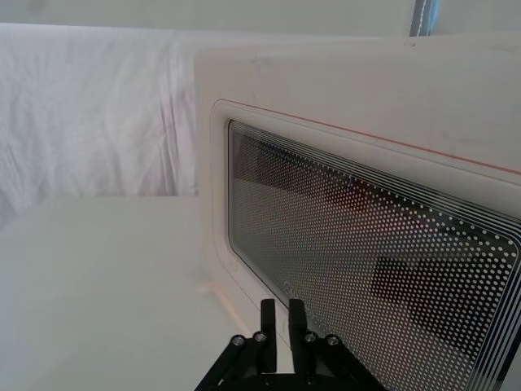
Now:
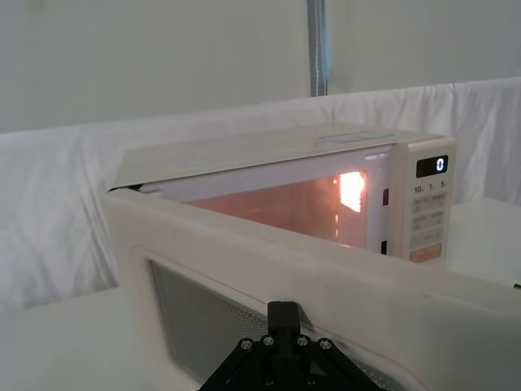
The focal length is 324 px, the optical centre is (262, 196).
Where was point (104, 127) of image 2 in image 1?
[193, 34]
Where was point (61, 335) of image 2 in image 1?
[125, 221]
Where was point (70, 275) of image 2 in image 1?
[139, 178]
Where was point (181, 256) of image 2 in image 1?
[274, 90]
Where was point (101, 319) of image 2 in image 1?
[161, 217]
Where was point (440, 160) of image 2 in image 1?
out of view
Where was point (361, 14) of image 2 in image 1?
out of view
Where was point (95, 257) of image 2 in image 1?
[163, 166]
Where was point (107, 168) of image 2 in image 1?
[189, 77]
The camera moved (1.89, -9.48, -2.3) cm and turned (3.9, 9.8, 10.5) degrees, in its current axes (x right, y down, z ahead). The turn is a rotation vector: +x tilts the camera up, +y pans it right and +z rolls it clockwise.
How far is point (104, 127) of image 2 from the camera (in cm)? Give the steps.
In image 1: (193, 34)
Lens distortion: small
With the camera's turn undone = (193, 34) rotated by (-3.9, -9.8, -10.5) degrees = (108, 73)
Shift in y = 73 - 127 = -54 px
Pixels from centre = 73 - 196 = -123 px
Depth = (focal length × move down - pixels from centre × move ahead) / shift = (324 × (-9.48) - (-123) × (-2.3)) / (-54) = (-3071.52 - 282.9) / (-54) = -3354.42 / (-54) = 62.1 cm
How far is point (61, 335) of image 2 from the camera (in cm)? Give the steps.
In image 1: (125, 221)
Lens distortion: small
With the camera's turn undone = (125, 221) rotated by (-3.9, -9.8, -10.5) degrees = (62, 279)
Shift in y = 279 - 335 = -56 px
Pixels from centre = 279 - 196 = 83 px
Depth = (focal length × move down - pixels from centre × move ahead) / shift = (324 × (-9.48) - 83 × (-2.3)) / (-56) = (-3071.52 - (-190.9)) / (-56) = -2880.62 / (-56) = 51.4 cm
